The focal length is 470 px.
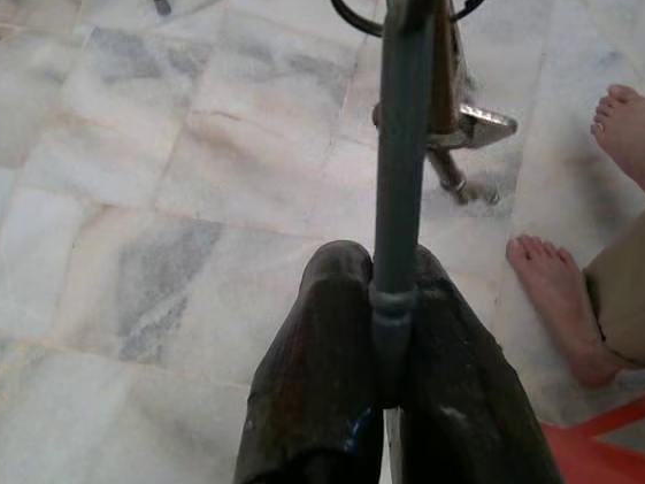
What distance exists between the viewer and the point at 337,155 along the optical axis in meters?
0.805

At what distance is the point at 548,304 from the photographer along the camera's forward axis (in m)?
0.642

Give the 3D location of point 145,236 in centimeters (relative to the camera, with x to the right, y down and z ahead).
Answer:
(-30.5, -1.1, 80.4)

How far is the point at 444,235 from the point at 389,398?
0.700 meters

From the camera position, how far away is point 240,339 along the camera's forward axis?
72.8cm

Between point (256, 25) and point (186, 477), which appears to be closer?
point (186, 477)

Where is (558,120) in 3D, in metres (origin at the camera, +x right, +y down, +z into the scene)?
(0.408, -0.212, 0.777)

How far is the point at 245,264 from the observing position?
0.763 meters

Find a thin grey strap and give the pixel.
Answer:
(398, 132)

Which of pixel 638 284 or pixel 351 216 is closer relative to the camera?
pixel 638 284

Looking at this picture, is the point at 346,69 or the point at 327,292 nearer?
the point at 327,292

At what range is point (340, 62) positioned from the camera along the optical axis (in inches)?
34.02

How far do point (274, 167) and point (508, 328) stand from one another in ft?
1.528

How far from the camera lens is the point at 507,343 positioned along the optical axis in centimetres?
67.4

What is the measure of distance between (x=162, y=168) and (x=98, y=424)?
43.3cm

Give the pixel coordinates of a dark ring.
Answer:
[344, 8]

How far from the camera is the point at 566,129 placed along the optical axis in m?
0.769

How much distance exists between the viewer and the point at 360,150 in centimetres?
80.3

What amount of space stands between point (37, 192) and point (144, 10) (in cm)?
43.2
